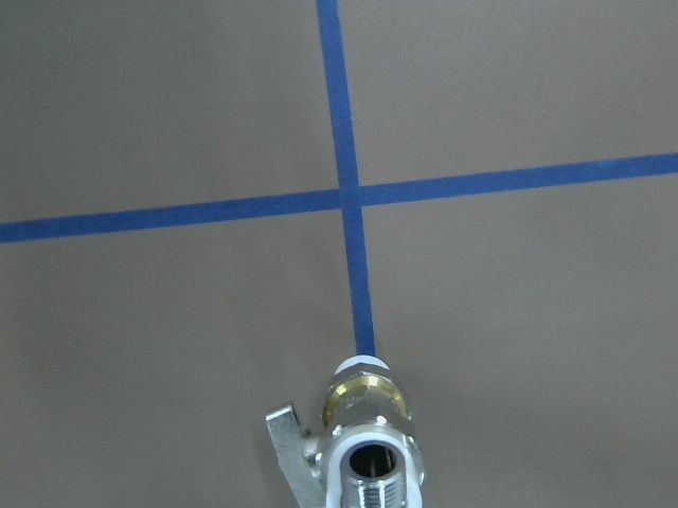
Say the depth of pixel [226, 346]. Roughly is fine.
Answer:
257 millimeters
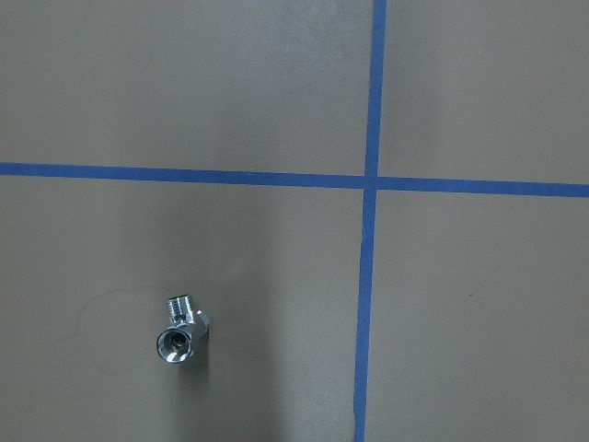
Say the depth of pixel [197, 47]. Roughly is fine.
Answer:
333 millimeters
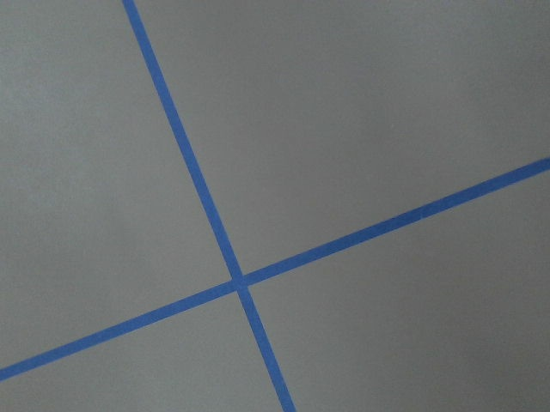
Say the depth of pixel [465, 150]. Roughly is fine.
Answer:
330 millimeters
